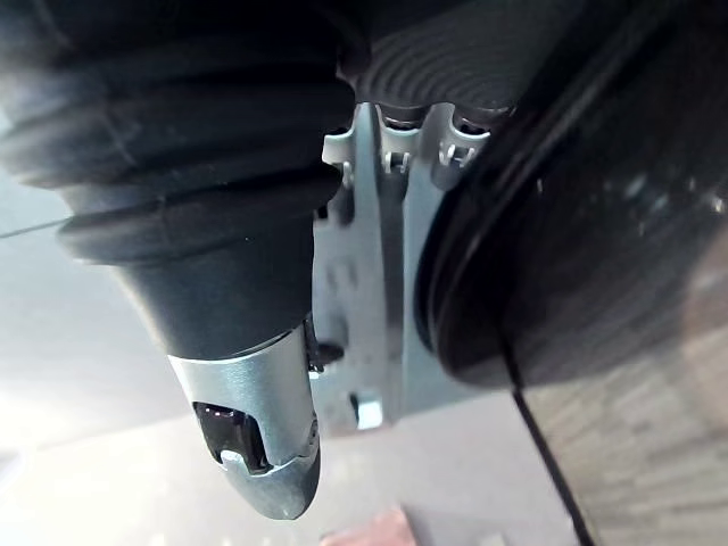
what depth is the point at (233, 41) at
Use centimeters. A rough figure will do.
4 centimeters
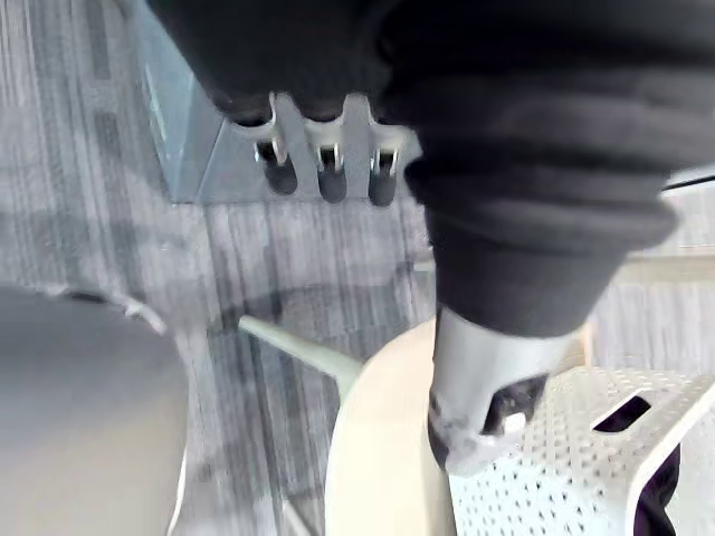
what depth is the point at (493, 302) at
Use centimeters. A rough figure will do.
7 centimeters
